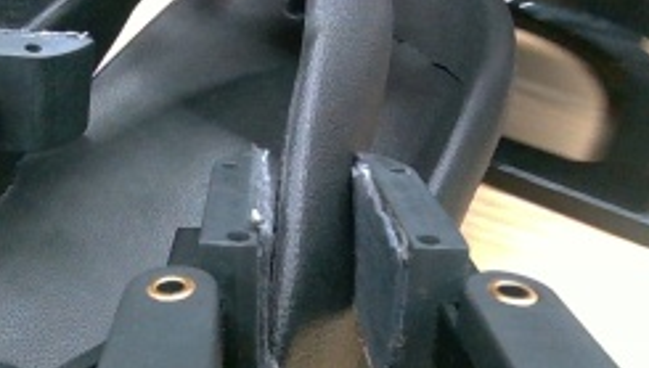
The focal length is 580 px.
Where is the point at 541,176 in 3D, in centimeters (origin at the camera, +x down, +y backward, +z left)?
(-0.4, -27.7, -9.9)

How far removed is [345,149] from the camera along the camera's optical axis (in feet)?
0.325

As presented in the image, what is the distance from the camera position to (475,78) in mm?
148

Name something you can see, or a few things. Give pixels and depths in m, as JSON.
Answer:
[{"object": "strap", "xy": [324, 128], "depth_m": 0.097}]

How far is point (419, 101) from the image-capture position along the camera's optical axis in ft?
0.499

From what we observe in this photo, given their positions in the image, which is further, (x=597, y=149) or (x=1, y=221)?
(x=597, y=149)

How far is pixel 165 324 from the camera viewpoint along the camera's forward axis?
60 mm

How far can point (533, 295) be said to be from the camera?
2.79 inches

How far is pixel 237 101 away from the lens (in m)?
0.165

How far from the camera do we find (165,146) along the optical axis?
155 mm

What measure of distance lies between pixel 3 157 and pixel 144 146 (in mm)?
36

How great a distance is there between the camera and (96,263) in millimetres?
128

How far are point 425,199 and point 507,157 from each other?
0.700ft

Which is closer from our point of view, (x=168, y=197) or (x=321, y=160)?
(x=321, y=160)

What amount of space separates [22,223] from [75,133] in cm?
5.3

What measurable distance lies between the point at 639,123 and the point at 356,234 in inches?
11.03

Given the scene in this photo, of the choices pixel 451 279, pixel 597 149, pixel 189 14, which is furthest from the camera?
pixel 597 149

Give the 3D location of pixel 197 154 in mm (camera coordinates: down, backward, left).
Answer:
(-8, -153, 35)
